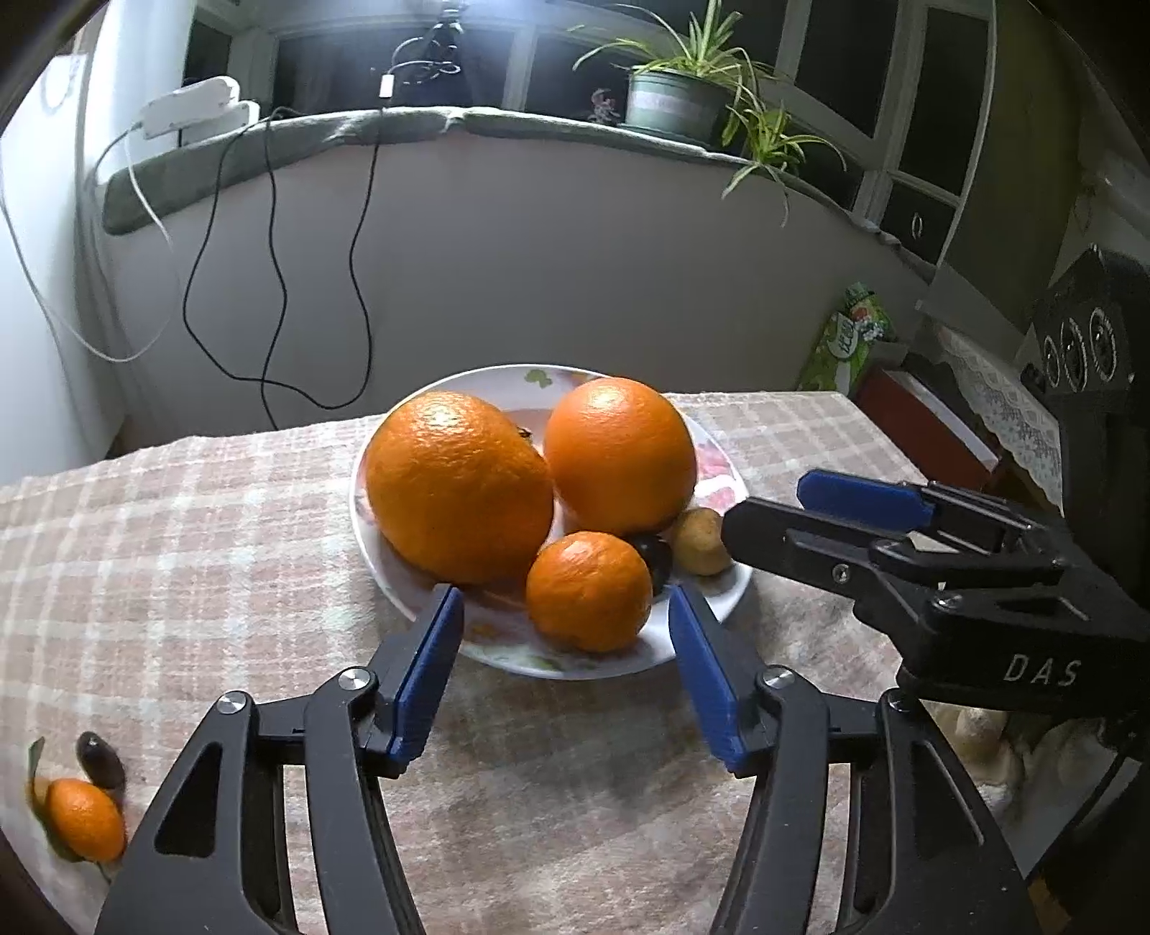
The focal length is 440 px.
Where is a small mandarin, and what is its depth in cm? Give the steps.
Position in the image: (588, 590)
Endpoints: (528, 576), (651, 606)
Size in pixels = √((651 - 528)² + (606 - 576)²) = 127 px
Actual size ≈ 3.9 cm
Distance = focal length · actual size / size in pixels = 440 · 3.9 / 127 = 13.5 cm
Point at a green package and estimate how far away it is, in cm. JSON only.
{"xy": [849, 345], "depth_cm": 69.5}
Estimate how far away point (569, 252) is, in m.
0.493
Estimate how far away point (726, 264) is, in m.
0.575
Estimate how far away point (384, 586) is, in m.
0.135
